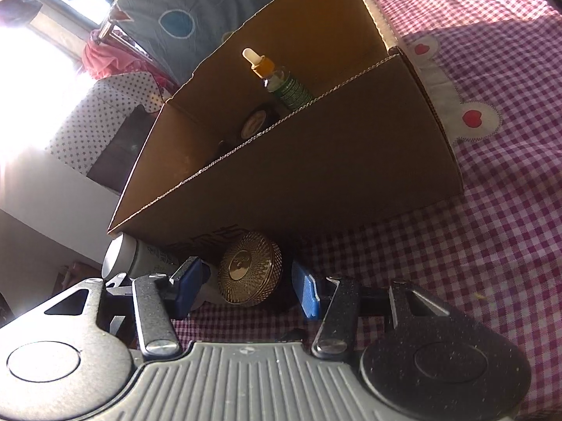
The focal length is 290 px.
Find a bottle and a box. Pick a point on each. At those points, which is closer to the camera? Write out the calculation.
Bottle: pixel (279, 79), depth ~ 26.8 cm
Box: pixel (365, 153), depth ~ 12.5 cm
Comparison: 12.5 < 26.8
Answer: box
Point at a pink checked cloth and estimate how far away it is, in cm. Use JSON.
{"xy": [487, 250], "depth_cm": 11.3}
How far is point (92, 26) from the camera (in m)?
1.670
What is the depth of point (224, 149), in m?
0.380
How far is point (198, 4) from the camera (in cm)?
130.2
